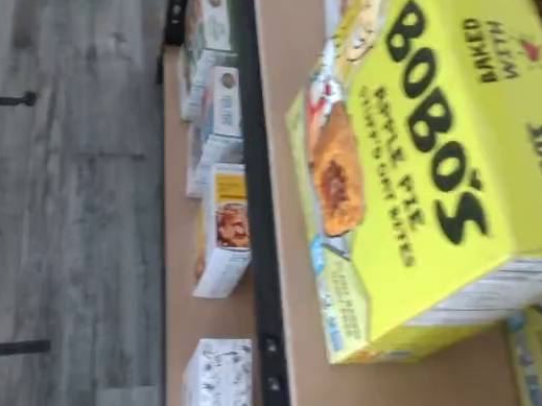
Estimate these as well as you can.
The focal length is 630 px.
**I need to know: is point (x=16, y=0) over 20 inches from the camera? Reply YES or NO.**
YES

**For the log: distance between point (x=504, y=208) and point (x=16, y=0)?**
51.4 inches

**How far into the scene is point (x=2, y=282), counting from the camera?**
39.7 inches

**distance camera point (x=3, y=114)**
45.5 inches

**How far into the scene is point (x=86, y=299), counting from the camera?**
40.3 inches

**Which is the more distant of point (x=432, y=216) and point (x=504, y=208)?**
point (x=432, y=216)

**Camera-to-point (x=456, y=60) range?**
8.7 inches

